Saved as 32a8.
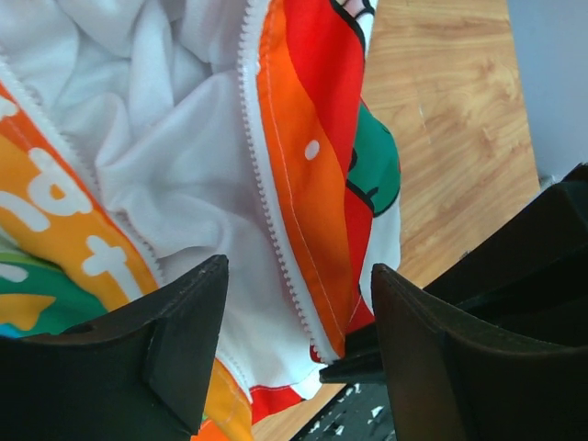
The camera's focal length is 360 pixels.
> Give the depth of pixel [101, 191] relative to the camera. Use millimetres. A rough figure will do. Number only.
149
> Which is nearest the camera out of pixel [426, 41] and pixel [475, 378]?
pixel [475, 378]
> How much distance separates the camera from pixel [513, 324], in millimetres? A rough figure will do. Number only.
118
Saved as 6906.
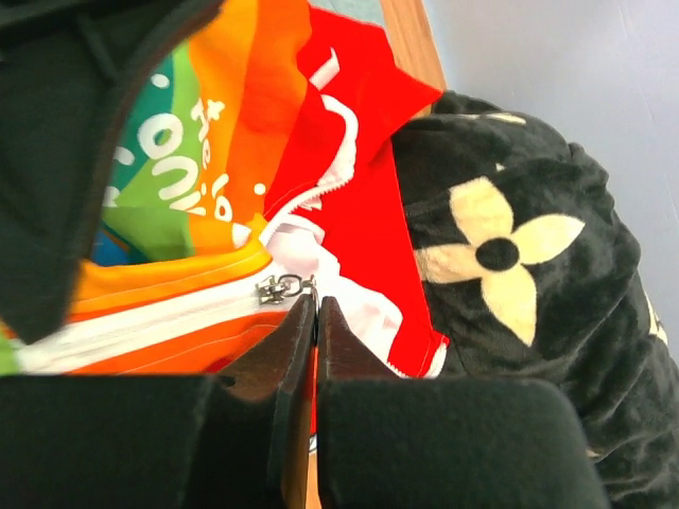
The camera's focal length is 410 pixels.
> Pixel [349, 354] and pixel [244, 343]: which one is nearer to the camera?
pixel [349, 354]
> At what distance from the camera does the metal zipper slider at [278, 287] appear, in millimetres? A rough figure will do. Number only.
162
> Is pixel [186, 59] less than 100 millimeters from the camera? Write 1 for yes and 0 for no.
0
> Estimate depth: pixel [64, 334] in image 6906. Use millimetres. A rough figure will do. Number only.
131
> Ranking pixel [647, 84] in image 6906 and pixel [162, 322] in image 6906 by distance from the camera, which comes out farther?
pixel [647, 84] in image 6906
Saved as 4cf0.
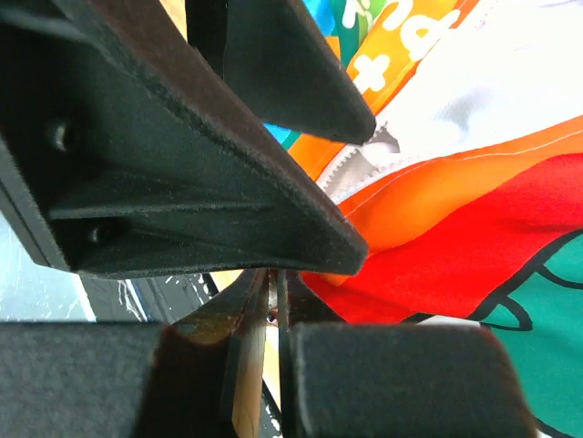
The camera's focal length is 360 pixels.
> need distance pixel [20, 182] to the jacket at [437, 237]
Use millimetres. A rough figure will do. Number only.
147
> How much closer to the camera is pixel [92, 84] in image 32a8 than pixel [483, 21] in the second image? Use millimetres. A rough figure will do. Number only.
461
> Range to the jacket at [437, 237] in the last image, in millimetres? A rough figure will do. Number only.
155
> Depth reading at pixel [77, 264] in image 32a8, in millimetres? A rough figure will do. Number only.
133
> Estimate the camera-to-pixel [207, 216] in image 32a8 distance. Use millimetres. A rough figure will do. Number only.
169
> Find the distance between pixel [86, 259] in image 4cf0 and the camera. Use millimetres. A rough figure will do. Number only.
92
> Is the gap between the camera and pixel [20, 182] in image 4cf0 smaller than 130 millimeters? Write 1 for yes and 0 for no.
1
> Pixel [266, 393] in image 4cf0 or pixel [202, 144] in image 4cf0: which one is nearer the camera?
pixel [202, 144] in image 4cf0
